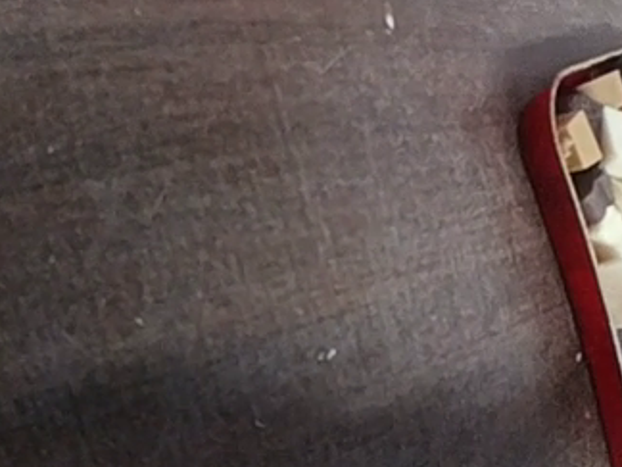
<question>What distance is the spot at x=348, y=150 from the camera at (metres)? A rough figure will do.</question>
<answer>0.19 metres</answer>
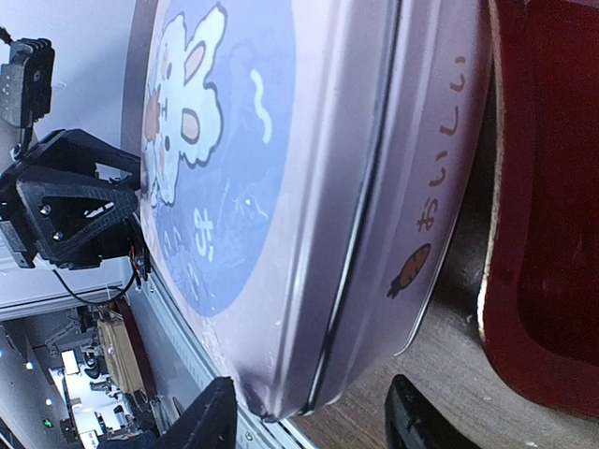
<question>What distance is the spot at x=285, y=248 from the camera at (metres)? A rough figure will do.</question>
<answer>0.07 metres</answer>
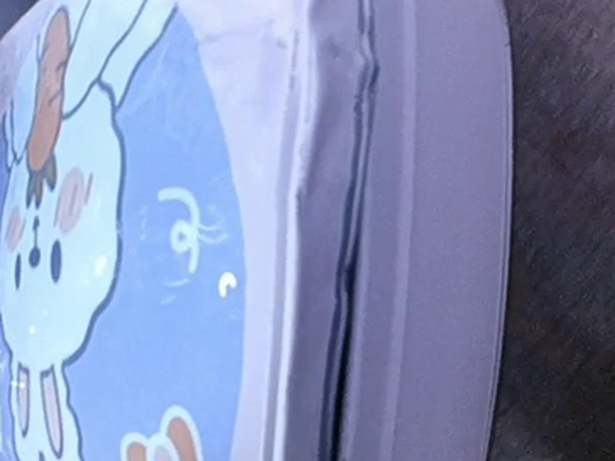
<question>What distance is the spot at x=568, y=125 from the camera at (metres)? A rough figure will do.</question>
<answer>0.12 metres</answer>
